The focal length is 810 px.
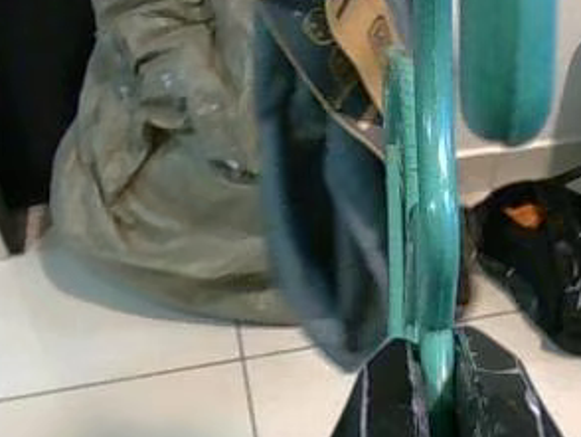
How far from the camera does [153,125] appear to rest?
1109 mm

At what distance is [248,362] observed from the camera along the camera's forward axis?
3.881ft

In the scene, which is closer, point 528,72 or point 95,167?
point 528,72

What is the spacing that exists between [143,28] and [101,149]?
0.18 m

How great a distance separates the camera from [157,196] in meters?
1.16

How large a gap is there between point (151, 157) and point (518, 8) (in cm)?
109.6

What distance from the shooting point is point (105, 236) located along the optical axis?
46.10 inches

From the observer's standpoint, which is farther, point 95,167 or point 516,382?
point 95,167

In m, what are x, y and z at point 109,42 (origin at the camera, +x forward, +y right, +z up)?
(1.120, -0.237, 0.237)

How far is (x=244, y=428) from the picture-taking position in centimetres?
110.1

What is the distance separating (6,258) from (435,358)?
1337 millimetres

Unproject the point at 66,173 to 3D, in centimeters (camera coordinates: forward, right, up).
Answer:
(120.4, -31.7, 6.6)

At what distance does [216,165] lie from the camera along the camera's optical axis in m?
1.10

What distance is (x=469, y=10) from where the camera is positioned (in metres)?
0.07

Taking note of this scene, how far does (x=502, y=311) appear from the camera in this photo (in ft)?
4.18

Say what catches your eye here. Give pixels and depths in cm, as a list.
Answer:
- teal bar (433, 78): 9.3 cm

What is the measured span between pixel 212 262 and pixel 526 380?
3.487 feet
